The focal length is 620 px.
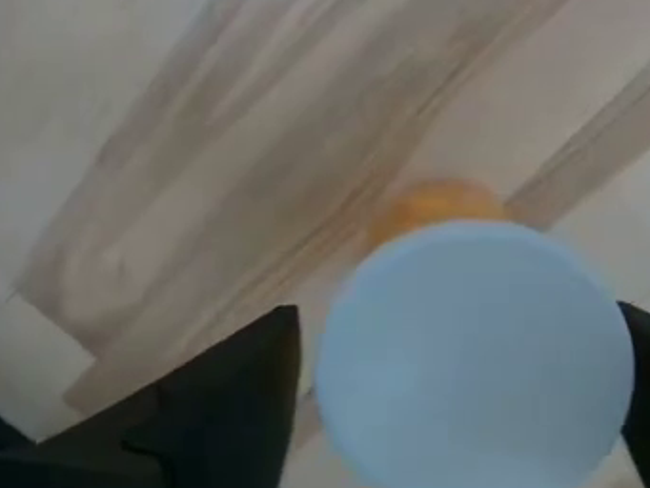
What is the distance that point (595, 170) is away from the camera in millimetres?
141

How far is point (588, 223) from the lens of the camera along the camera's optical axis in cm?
14.5

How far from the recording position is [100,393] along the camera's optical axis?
175 millimetres

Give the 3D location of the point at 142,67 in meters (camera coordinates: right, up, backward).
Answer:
(-0.042, 0.041, -0.149)

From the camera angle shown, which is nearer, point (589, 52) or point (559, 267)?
point (559, 267)

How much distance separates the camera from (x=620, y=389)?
8.5cm

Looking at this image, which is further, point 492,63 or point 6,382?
point 6,382

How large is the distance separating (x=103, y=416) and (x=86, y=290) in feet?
0.340

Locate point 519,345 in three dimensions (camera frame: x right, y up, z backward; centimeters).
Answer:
(2.8, -1.5, -8.6)

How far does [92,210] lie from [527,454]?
0.119 meters

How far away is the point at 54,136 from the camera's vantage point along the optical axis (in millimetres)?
156

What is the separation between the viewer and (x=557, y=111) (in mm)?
139

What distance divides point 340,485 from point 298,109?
0.338 feet

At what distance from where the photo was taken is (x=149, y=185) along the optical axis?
157 millimetres

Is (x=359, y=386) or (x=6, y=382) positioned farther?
(x=6, y=382)

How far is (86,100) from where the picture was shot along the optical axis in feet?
0.501

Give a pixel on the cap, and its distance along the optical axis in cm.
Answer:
(473, 374), 8.8 cm

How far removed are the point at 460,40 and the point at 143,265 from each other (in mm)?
96
